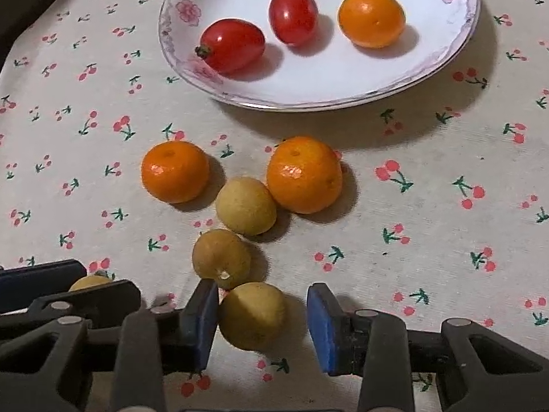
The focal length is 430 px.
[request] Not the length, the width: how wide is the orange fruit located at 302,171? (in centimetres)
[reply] about 3.4 cm
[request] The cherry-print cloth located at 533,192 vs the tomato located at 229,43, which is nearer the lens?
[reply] the cherry-print cloth
